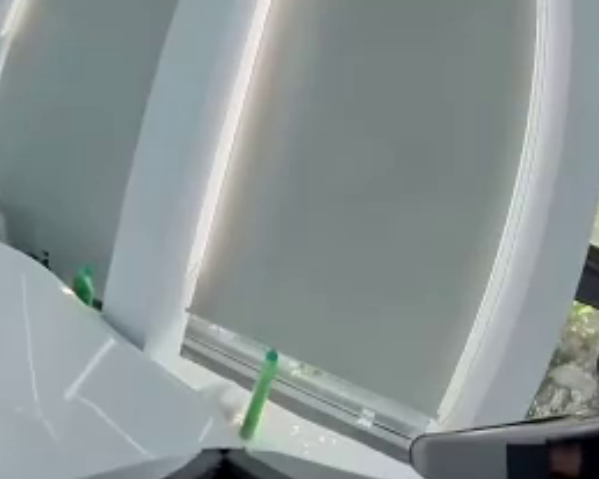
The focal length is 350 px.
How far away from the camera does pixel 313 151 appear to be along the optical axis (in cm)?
96.2

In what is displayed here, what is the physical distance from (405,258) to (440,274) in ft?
0.303

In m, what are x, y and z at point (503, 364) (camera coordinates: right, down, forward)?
(0.408, 0.231, 0.642)

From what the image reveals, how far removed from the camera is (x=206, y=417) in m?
0.691

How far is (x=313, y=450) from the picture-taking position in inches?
32.54

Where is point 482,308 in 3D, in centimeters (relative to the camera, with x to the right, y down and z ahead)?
(44.2, 15.5, 81.5)

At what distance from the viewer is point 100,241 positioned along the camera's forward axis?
46.79 inches

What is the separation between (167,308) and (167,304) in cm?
1.6

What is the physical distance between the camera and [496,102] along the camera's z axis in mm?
852

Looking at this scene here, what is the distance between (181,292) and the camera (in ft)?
3.255

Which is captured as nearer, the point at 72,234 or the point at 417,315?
the point at 417,315

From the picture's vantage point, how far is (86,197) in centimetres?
122.9

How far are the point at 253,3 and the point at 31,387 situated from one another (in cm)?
141.5

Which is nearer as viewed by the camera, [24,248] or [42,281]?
[42,281]

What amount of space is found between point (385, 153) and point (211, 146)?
0.470 metres

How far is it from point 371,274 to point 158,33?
118.4cm

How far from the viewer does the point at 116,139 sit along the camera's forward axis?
1.210m

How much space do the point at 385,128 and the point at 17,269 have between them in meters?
1.230

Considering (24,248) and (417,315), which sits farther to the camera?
(24,248)

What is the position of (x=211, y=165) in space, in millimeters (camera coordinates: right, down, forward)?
(-248, -219, 986)

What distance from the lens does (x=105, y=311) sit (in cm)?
92.7
